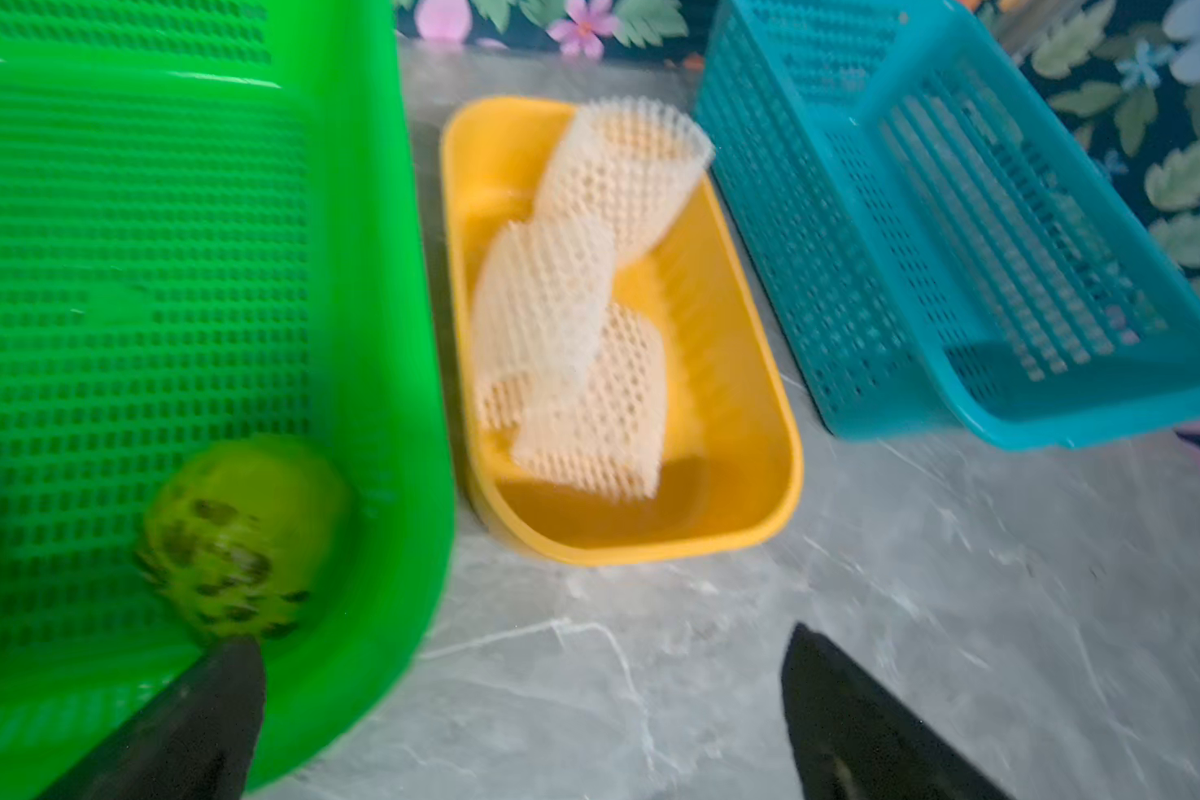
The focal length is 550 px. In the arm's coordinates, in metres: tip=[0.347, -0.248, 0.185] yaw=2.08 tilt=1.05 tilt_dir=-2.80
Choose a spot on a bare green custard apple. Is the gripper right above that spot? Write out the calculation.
Bare green custard apple: at (242, 523)
Spot straight below the gripper: (424, 694)
Gap right in the image ≈ -0.070 m
Gap up in the image ≈ 0.041 m
Image right, in the arm's axes = (cos(yaw), sin(yaw)) = (cos(2.08), sin(2.08)) = (-0.487, 0.873)
Image up, in the arm's axes = (-sin(yaw), cos(yaw)) = (-0.873, -0.487)
Move = gap right * image right + gap up * image up = -0.070 * (-0.487, 0.873) + 0.041 * (-0.873, -0.487) = (-0.002, -0.081) m
Target = tip + move = (0.347, -0.248) + (-0.002, -0.081) = (0.345, -0.329) m
Distance to move = sqrt((-0.002)^2 + (-0.081)^2) = 0.081 m
Lined up (within 0.02 m)? 0.081 >= 0.02, so no
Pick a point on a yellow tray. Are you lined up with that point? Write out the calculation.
Yellow tray: at (725, 500)
Spot straight below the gripper: (424, 694)
Gap right in the image ≈ 0.144 m
Gap up in the image ≈ 0.081 m
Image right, in the arm's axes = (cos(yaw), sin(yaw)) = (cos(2.08), sin(2.08)) = (-0.487, 0.873)
Image up, in the arm's axes = (-sin(yaw), cos(yaw)) = (-0.873, -0.487)
Move = gap right * image right + gap up * image up = 0.144 * (-0.487, 0.873) + 0.081 * (-0.873, -0.487) = (-0.141, 0.086) m
Target = tip + move = (0.347, -0.248) + (-0.141, 0.086) = (0.206, -0.162) m
Distance to move = sqrt((-0.141)^2 + 0.086^2) = 0.165 m
Lined up (within 0.02 m)? 0.165 >= 0.02, so no
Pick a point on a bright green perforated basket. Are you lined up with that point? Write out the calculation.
Bright green perforated basket: at (101, 255)
Spot straight below the gripper: (424, 694)
Gap right in the image ≈ -0.180 m
Gap up in the image ≈ 0.177 m
Image right, in the arm's axes = (cos(yaw), sin(yaw)) = (cos(2.08), sin(2.08)) = (-0.487, 0.873)
Image up, in the arm's axes = (-sin(yaw), cos(yaw)) = (-0.873, -0.487)
Move = gap right * image right + gap up * image up = -0.180 * (-0.487, 0.873) + 0.177 * (-0.873, -0.487) = (-0.067, -0.243) m
Target = tip + move = (0.347, -0.248) + (-0.067, -0.243) = (0.280, -0.491) m
Distance to move = sqrt((-0.067)^2 + (-0.243)^2) = 0.252 m
Lined up (within 0.02 m)? 0.252 >= 0.02, so no
